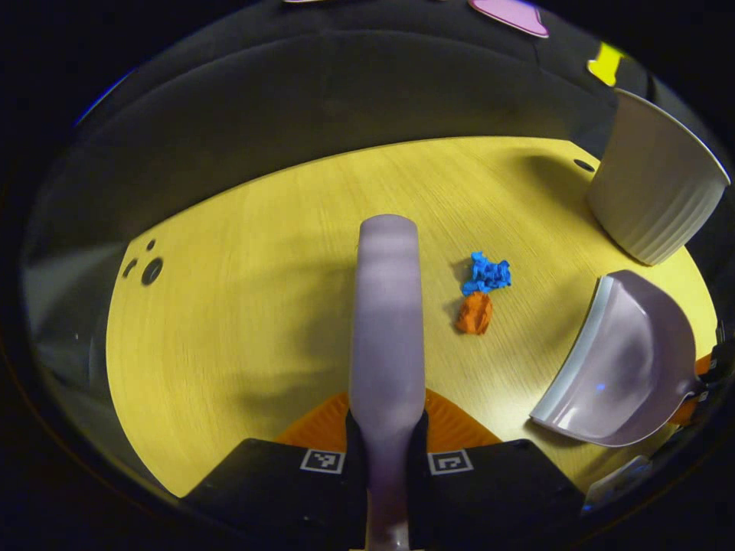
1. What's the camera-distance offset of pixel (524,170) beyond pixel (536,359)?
roughly 5.1 in
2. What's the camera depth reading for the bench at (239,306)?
roughly 8.6 in
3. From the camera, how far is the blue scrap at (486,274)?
roughly 7.4 in
